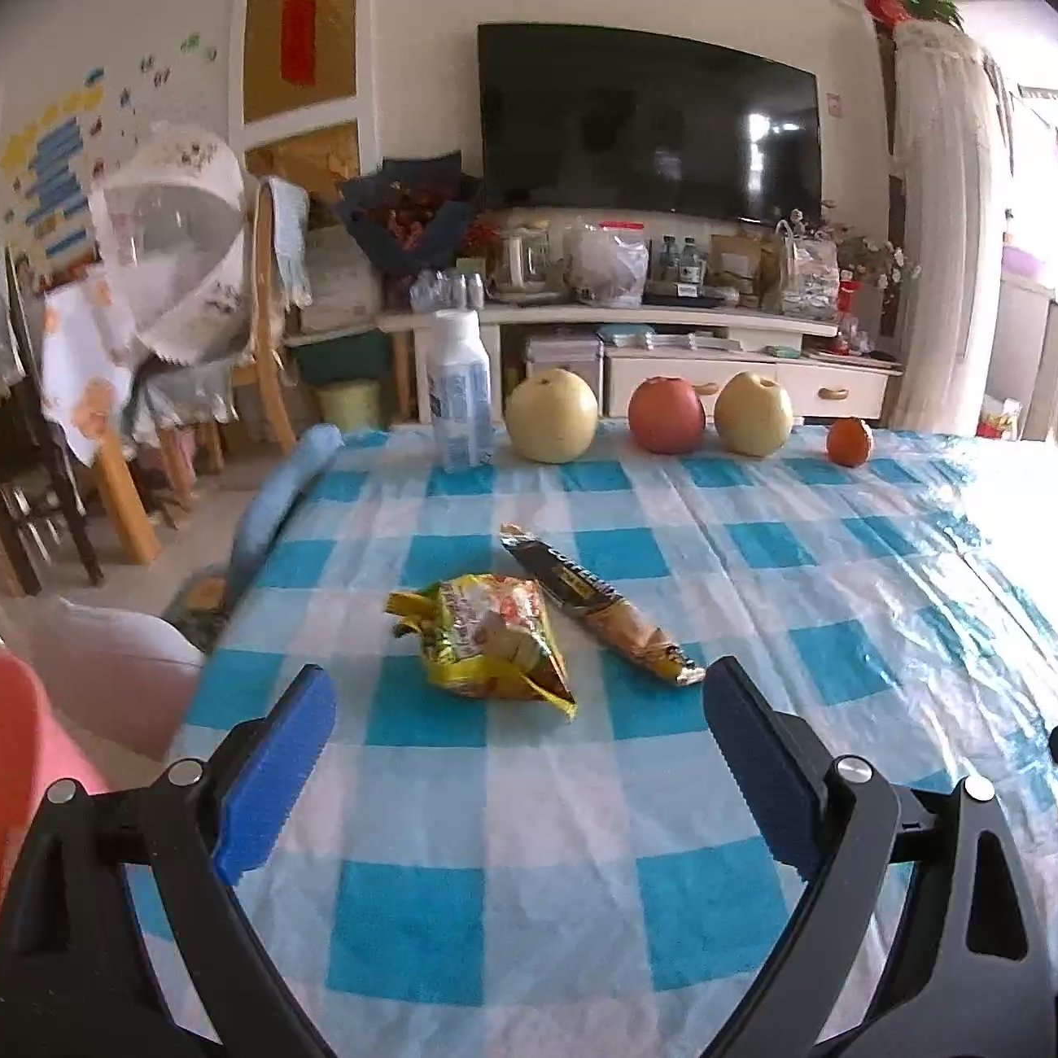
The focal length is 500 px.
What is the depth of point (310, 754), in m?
0.093
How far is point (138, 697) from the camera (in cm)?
24.0
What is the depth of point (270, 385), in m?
1.212
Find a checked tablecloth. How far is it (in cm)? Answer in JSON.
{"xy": [608, 815], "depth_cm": 17.2}
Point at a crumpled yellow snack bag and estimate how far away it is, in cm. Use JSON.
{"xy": [494, 644], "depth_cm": 21.3}
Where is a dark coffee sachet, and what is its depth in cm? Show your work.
Pixel: (600, 607)
Edges: (582, 625), (615, 589)
Span in pixels = sqrt((615 - 582)**2 + (625 - 589)**2) = 49 px
Actual span ~ 2.7 cm
Distance from the camera = focal length * actual span / span in pixels = 500 * 2.7 / 49 = 27.6 cm
